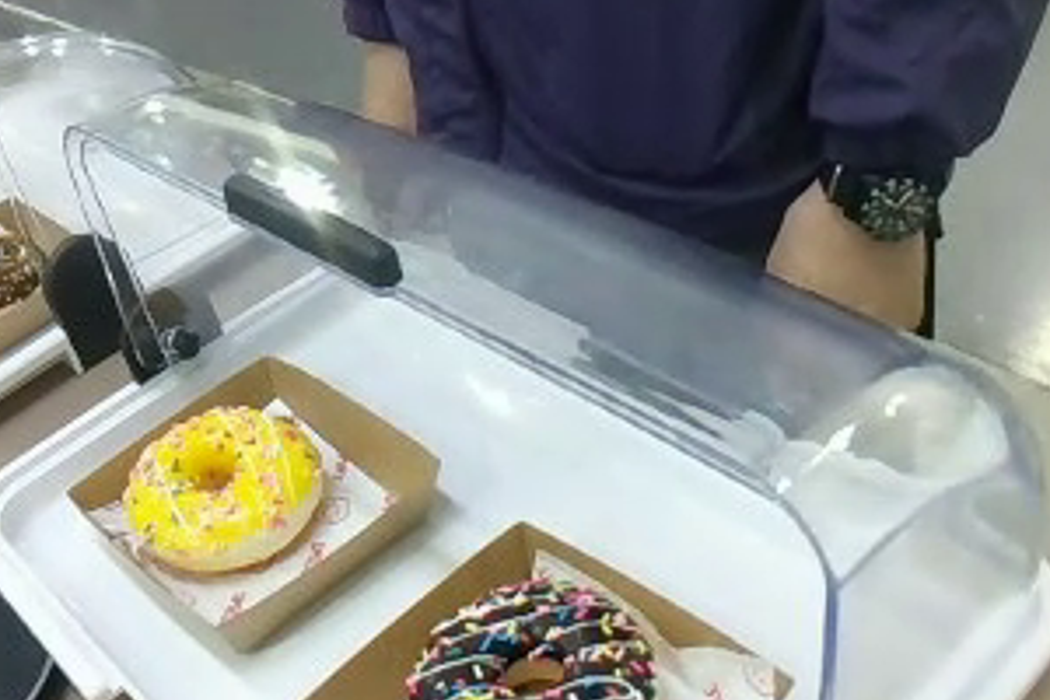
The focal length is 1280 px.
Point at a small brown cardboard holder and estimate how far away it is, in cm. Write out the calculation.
Pixel: (260, 600)
Edges: (148, 581), (365, 409)
Span in the image = sqrt((365 - 148)**2 + (581 - 409)**2) = 277 px
Physical span ~ 12.8 cm
Distance = focal length * physical span / span in the image = 1280 * 12.8 / 277 = 59.1 cm
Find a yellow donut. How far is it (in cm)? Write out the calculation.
Pixel: (222, 495)
Edges: (127, 514), (320, 465)
Span in the image = sqrt((320 - 127)**2 + (514 - 465)**2) = 199 px
Physical span ~ 9.0 cm
Distance = focal length * physical span / span in the image = 1280 * 9.0 / 199 = 57.9 cm
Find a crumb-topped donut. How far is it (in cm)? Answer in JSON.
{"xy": [540, 684], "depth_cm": 45.8}
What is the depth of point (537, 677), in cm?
45.9
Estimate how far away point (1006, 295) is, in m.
1.739
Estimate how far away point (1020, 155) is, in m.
1.973
